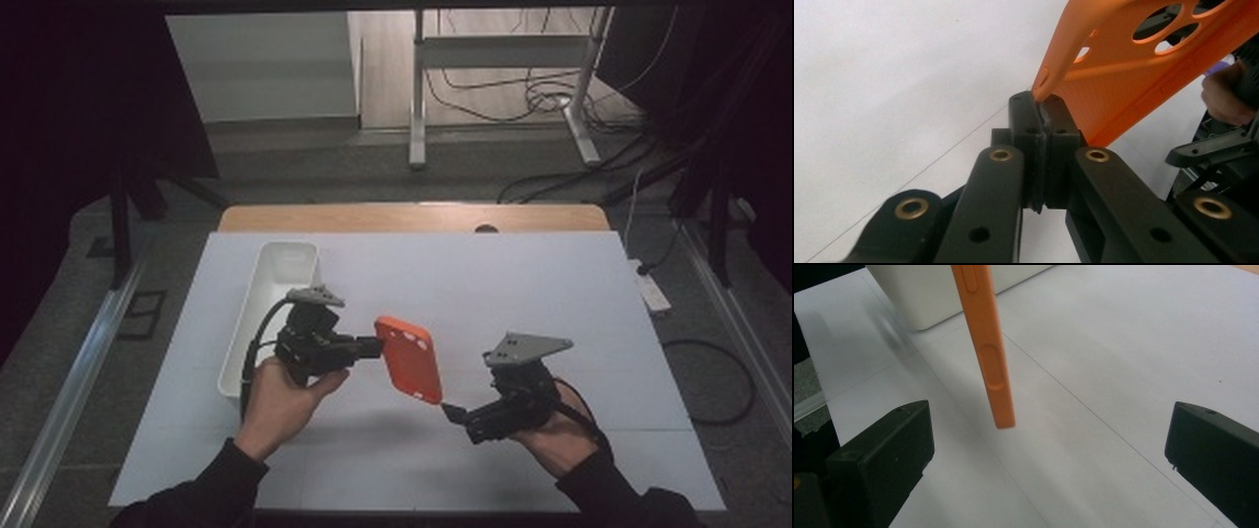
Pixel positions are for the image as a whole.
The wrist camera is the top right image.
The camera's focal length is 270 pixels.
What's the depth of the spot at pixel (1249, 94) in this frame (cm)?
About 18.9 cm

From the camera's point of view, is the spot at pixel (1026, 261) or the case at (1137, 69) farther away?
The spot at pixel (1026, 261)

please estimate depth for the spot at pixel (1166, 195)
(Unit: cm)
About 32.1 cm

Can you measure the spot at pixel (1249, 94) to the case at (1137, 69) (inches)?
About 4.4 in

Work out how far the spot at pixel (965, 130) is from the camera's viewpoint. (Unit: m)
About 0.250 m

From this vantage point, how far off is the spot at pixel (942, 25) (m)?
About 0.295 m

